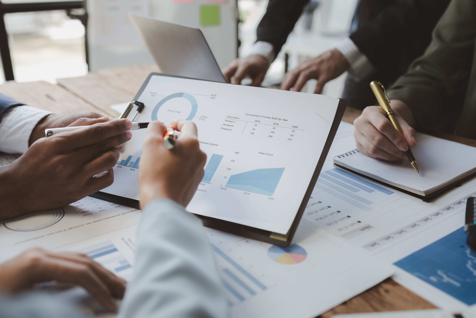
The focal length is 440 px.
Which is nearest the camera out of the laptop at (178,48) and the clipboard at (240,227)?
The clipboard

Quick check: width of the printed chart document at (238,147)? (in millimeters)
194 mm

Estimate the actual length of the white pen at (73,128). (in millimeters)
147 mm

